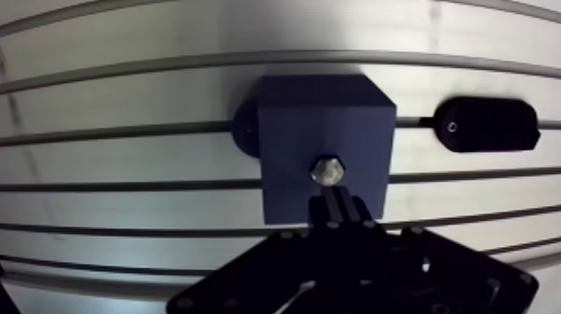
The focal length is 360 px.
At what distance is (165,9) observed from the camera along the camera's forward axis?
22.1 centimetres

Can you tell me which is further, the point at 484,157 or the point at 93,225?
the point at 93,225

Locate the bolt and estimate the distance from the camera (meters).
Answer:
[327,170], 0.193 meters

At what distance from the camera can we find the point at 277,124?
0.187 m

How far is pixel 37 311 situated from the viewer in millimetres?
349

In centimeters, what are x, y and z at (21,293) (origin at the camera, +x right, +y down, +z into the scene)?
(-32.1, 16.9, 33.4)

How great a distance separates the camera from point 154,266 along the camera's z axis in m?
0.324

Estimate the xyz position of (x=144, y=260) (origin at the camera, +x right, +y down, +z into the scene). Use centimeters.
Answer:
(-13.2, 10.1, 32.1)

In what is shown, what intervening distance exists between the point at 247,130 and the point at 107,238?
0.181m

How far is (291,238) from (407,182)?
193 mm

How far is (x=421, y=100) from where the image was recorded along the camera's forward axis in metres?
0.255

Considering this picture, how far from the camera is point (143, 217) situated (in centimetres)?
29.8

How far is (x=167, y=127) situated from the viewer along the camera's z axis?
0.875 ft

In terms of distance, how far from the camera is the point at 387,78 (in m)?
0.248

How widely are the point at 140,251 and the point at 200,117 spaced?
6.01 inches

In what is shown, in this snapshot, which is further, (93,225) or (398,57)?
(93,225)

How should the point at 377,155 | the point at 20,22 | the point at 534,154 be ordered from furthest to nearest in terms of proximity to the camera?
the point at 534,154 → the point at 20,22 → the point at 377,155

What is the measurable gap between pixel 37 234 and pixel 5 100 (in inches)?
5.88
